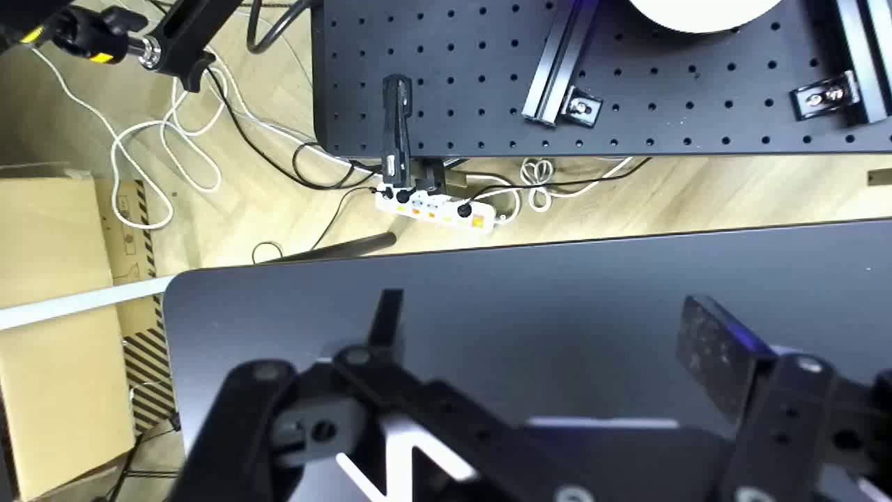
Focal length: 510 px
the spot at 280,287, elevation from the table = 0 mm.
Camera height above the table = 541 mm.
